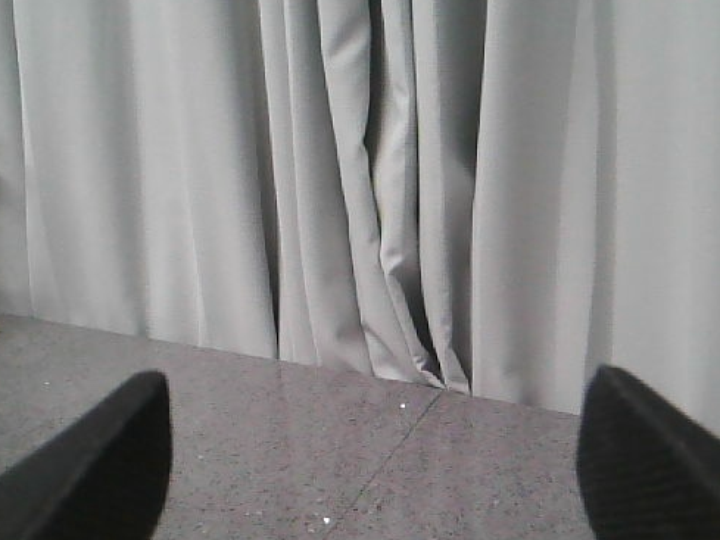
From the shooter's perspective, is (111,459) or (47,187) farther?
(47,187)

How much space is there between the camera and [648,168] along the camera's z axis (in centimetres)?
61.8

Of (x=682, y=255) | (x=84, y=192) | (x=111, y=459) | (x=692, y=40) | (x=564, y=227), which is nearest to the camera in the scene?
(x=111, y=459)

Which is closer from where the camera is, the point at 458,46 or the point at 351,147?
the point at 458,46

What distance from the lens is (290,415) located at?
69.9 centimetres

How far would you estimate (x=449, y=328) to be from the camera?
27.81 inches

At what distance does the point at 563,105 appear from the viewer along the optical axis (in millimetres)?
638

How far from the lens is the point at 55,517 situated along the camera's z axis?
3.04 inches

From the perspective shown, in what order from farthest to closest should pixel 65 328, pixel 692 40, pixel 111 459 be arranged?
pixel 65 328
pixel 692 40
pixel 111 459

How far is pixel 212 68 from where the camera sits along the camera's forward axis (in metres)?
0.757

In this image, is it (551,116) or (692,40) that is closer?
(692,40)

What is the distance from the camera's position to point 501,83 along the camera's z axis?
2.033 ft

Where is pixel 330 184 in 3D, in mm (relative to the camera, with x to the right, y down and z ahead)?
(-30, -87, 734)

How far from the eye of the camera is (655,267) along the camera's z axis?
2.079 ft

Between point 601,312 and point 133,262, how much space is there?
561 mm

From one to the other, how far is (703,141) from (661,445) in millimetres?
556

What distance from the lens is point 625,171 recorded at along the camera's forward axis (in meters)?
0.634

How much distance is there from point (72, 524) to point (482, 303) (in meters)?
0.620

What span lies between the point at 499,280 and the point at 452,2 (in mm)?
256

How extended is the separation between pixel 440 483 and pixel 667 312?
250mm

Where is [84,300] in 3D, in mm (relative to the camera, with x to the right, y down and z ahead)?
(-349, 38, 939)

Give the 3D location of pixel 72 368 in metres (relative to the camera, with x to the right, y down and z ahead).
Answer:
(-0.319, 0.109, 0.831)

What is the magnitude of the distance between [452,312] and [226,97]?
33.0cm
